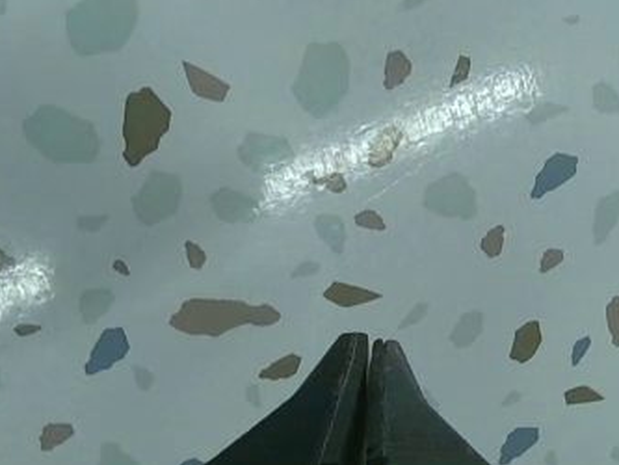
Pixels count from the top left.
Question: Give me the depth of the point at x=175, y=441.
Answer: about 22.9 centimeters

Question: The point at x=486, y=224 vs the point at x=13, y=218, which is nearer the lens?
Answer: the point at x=13, y=218

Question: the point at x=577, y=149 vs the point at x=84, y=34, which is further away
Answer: the point at x=577, y=149

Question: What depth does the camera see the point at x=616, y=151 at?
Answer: about 23.5 centimeters

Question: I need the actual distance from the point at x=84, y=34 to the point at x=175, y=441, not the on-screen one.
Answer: about 12.1 centimeters

